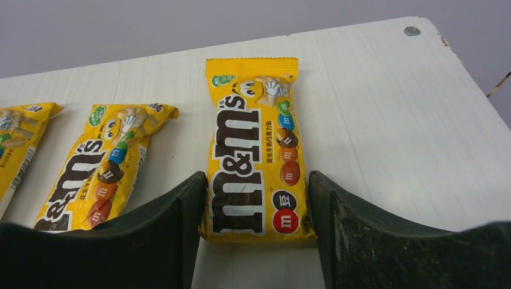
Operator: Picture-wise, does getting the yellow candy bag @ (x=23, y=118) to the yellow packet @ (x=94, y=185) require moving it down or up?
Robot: Down.
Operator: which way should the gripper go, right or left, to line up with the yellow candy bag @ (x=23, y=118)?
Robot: Left.
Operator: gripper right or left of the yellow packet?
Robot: Right.
